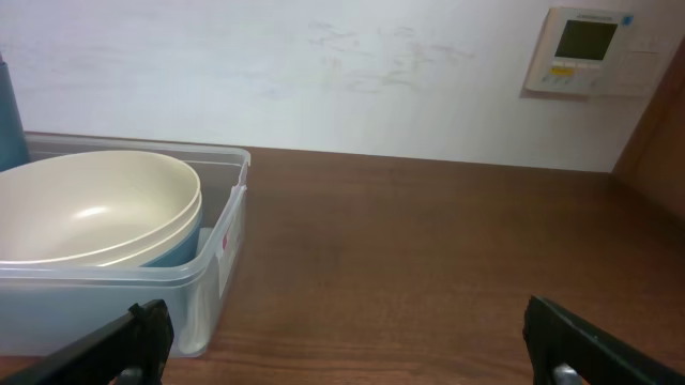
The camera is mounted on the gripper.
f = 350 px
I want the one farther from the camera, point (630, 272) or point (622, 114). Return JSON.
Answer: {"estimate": "point (622, 114)"}
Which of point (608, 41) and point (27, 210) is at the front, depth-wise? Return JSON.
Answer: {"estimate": "point (27, 210)"}
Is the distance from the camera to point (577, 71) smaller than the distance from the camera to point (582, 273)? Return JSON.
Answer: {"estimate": false}
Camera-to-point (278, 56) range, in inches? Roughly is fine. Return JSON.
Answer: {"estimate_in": 22}
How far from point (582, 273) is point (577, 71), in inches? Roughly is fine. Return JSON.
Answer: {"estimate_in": 14}
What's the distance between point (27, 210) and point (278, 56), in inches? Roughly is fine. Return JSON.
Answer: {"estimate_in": 15}
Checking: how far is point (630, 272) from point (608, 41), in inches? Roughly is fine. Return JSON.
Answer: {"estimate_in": 14}
